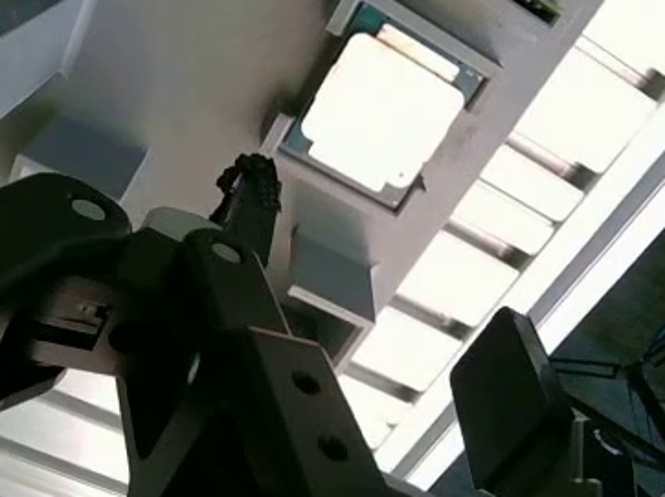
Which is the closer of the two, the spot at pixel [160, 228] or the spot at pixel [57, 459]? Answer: The spot at pixel [160, 228] is closer.
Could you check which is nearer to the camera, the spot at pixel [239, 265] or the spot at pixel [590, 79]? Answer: The spot at pixel [239, 265], it seems.
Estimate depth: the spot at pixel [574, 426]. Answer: About 12.5 centimetres from the camera.
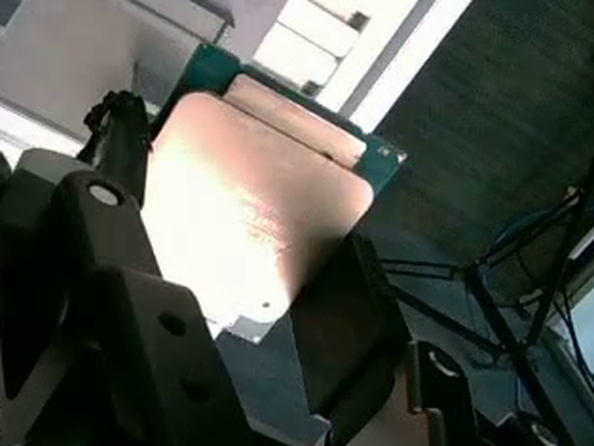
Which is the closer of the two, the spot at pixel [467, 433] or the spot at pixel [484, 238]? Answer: The spot at pixel [467, 433] is closer.
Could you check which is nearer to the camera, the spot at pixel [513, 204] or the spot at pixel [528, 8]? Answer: The spot at pixel [528, 8], it seems.
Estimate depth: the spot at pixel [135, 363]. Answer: About 7.9 centimetres from the camera.
